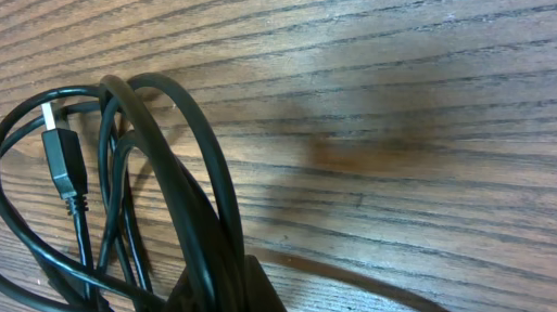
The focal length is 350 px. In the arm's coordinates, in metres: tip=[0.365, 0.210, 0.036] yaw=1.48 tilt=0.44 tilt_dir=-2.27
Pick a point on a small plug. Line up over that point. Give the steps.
Small plug: at (61, 142)
Where the gripper would land: (276, 214)
Offset right in the picture: about -0.088 m
Offset up in the picture: about 0.025 m
Picture right, in the arm's axes = (cos(yaw), sin(yaw)) = (cos(1.48), sin(1.48)) = (0.091, 0.996)
Picture up, in the arm's axes = (-sin(yaw), cos(yaw)) = (-0.996, 0.091)
Move = offset right * picture right + offset up * picture up = -0.088 * (0.091, 0.996) + 0.025 * (-0.996, 0.091) = (-0.033, -0.085) m
New position = tip + move = (0.365, 0.210) + (-0.033, -0.085) = (0.332, 0.125) m
Distance to move = sqrt((-0.033)^2 + (-0.085)^2) = 0.091 m
Lined up to begin with (within 0.02 m)? 0.091 >= 0.02, so no
